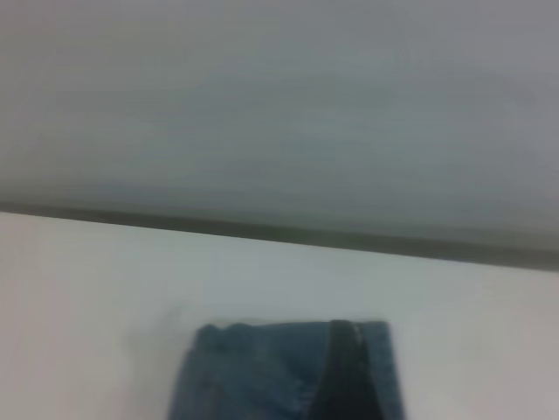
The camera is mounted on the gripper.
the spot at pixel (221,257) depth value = 28 inches
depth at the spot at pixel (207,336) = 26 inches
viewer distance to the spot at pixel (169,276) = 29 inches
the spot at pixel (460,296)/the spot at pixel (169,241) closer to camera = the spot at pixel (460,296)
